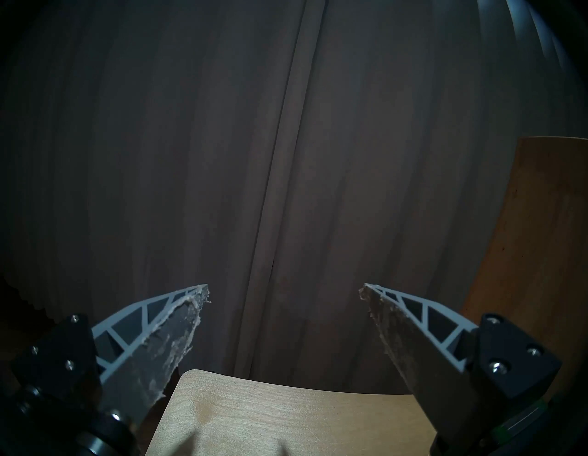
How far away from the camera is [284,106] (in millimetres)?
700

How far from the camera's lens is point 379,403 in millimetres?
274

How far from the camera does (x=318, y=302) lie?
0.875 m

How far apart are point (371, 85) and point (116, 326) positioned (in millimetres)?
887

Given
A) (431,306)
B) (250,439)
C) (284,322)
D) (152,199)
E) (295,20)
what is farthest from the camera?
(284,322)

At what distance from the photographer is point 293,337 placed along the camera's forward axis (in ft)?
2.986

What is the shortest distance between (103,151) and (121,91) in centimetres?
22.9

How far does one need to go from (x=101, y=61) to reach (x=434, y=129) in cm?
128.0

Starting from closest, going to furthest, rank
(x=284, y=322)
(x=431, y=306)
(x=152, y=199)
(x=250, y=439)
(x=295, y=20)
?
1. (x=431, y=306)
2. (x=250, y=439)
3. (x=295, y=20)
4. (x=152, y=199)
5. (x=284, y=322)

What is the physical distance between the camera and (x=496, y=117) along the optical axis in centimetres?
71.3

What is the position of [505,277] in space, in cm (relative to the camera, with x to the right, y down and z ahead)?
(26.8, 6.3, 23.3)

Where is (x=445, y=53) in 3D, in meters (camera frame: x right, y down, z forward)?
(0.579, -0.647, 0.675)

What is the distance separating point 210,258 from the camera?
32.32 inches

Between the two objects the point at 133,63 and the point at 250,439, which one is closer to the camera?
the point at 250,439

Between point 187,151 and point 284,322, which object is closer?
point 187,151

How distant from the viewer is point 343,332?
2.977 feet

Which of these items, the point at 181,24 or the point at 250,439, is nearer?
the point at 250,439

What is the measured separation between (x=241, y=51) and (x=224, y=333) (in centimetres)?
105.0

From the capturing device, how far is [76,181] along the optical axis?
0.741 metres

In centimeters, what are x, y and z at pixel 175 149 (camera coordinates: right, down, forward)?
(-39.6, -26.3, 73.0)

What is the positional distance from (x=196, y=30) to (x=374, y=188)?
2.718 ft

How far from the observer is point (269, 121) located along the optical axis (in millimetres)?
705

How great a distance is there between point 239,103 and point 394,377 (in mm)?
1315
